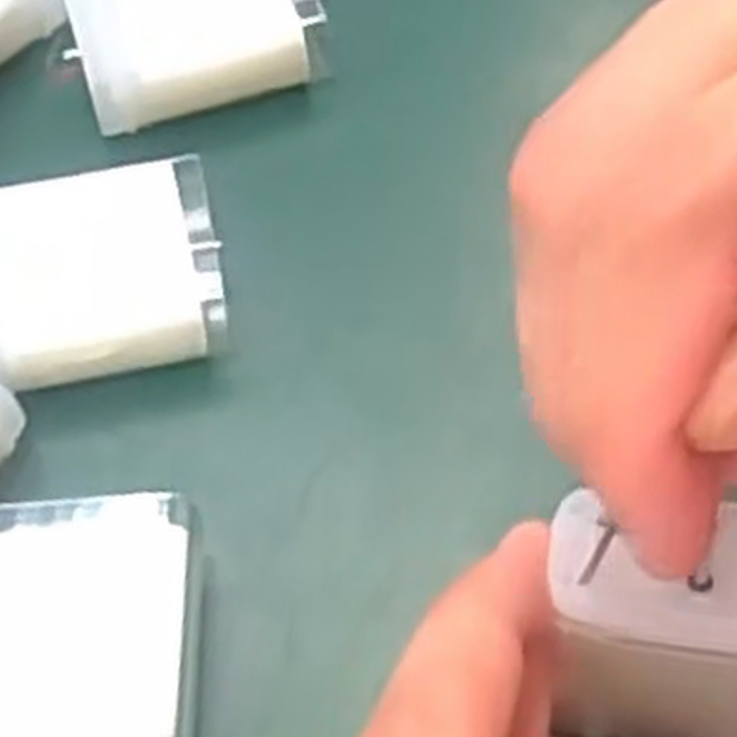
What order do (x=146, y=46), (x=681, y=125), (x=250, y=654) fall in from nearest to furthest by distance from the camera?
(x=681, y=125) < (x=250, y=654) < (x=146, y=46)

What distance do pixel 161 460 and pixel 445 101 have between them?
0.11 meters

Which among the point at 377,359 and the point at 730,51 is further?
the point at 377,359

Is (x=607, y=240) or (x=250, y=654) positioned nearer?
(x=607, y=240)

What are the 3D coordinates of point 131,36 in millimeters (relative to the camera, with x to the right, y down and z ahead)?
(-50, -70, 308)

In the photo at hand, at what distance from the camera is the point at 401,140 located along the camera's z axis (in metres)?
0.31

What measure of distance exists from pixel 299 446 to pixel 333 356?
2.1 cm

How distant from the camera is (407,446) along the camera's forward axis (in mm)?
266

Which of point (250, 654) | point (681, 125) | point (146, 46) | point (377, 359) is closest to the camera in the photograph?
point (681, 125)

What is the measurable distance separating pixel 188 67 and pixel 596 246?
176 mm

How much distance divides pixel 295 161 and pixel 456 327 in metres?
0.06

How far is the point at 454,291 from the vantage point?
0.29 metres

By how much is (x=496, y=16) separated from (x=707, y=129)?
20.1cm

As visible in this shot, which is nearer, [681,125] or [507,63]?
[681,125]

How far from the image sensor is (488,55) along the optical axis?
0.33m

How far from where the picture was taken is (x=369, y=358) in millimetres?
278

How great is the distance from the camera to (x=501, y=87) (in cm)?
32.3

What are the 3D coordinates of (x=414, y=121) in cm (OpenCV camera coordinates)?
(1.0, -5.4, 31.6)

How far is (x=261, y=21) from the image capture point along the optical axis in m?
0.31

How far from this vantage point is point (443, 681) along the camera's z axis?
0.17 metres

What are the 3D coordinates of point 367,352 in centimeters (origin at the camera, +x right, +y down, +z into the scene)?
(0.0, -0.3, 27.9)

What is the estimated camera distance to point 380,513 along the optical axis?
26.0 cm

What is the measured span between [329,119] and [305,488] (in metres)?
0.09
